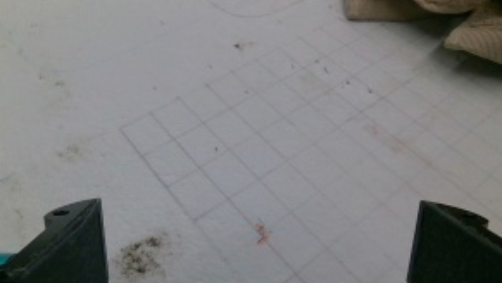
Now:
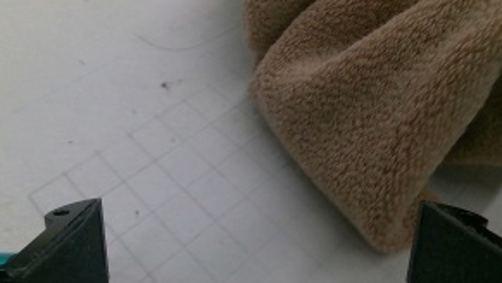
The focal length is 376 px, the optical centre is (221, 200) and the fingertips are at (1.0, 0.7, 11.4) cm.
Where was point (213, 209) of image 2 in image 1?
[284, 151]
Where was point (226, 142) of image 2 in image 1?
[295, 96]
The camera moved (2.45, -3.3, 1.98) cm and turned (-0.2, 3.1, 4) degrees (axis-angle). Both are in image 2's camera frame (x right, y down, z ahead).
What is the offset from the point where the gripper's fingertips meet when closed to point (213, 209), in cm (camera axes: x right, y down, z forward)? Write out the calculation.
Match in image 1: (284, 151)
Lens distortion: small
With the camera's turn undone = (284, 151) rotated by (0.2, -3.1, -4) degrees = (260, 146)
Parallax in y = 146 - 209 = -63 px
Pixels from centre = 146 - 200 = -54 px
Depth = (focal length · move down - pixels from centre · move ahead) / parallax = (376 · (-3.3) - (-54) · 1.98) / (-63) = (-1240.8 - (-106.92)) / (-63) = -1133.88 / (-63) = 18.0 cm
Right of the camera = (x - centre x) · depth / focal length = (213 - 221) · 18.0 / 376 = -0.4 cm
Down from the camera = (y - centre y) · depth / focal length = (209 - 200) · 18.0 / 376 = 0.4 cm
From the fingertips = (right, down, depth) - fingertips = (-0.4, 0.4, 18.0) - (1.0, 0.7, 11.4) = (-1.4, -0.3, 6.6) cm
Would closing now pinch that exact spot? no
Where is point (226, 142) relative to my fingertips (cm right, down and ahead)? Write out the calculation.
Match in image 1: (295, 96)
Lens distortion: small
With the camera's turn undone = (295, 96) rotated by (0.2, -3.1, -4) degrees = (267, 91)
Parallax in y = 91 - 142 = -51 px
Pixels from centre = 91 - 200 = -109 px
Depth = (focal length · move down - pixels from centre · move ahead) / parallax = (376 · (-3.3) - (-109) · 1.98) / (-51) = (-1240.8 - (-215.82)) / (-51) = -1024.98 / (-51) = 20.1 cm
Right of the camera = (x - centre x) · depth / focal length = (226 - 221) · 20.1 / 376 = 0.3 cm
Down from the camera = (y - centre y) · depth / focal length = (142 - 200) · 20.1 / 376 = -3.1 cm
From the fingertips = (right, down, depth) - fingertips = (0.3, -3.1, 20.1) - (1.0, 0.7, 11.4) = (-0.7, -3.8, 8.7) cm
Would closing now pinch that exact spot? no
